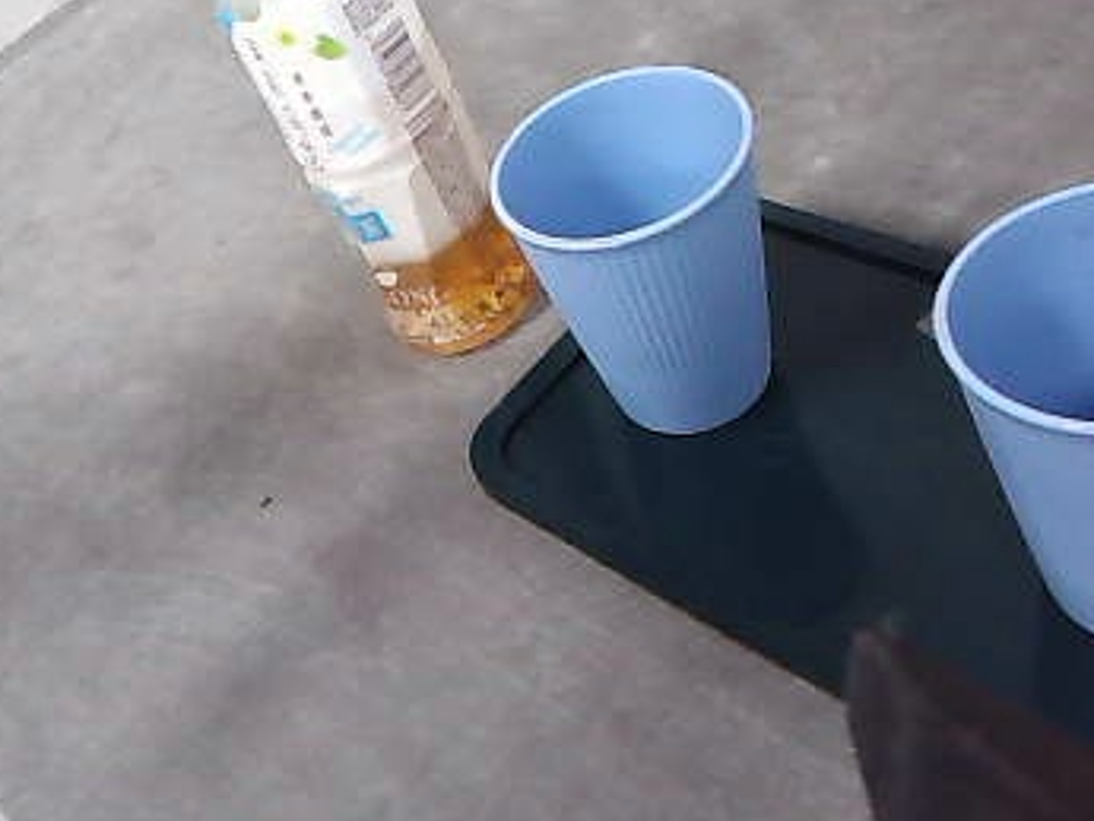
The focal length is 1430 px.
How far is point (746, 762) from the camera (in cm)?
41.2
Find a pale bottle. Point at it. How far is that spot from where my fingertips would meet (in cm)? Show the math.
Where the fingertips would meet: at (369, 680), depth: about 12.3 cm
Pale bottle: at (363, 106), depth: about 49.5 cm
Ahead = object depth - fingertip depth = 49.5 - 12.3 = 37.2 cm
Right of the fingertips: about 0.1 cm
Down from the fingertips: about -11.0 cm
Distance = sqrt(ahead^2 + right^2 + down^2) = sqrt(37.2^2 + 0.1^2 + (-11.0)^2) = 38.8 cm
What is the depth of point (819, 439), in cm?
47.2
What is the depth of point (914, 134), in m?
0.554
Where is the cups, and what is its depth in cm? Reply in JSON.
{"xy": [642, 245], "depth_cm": 42.0}
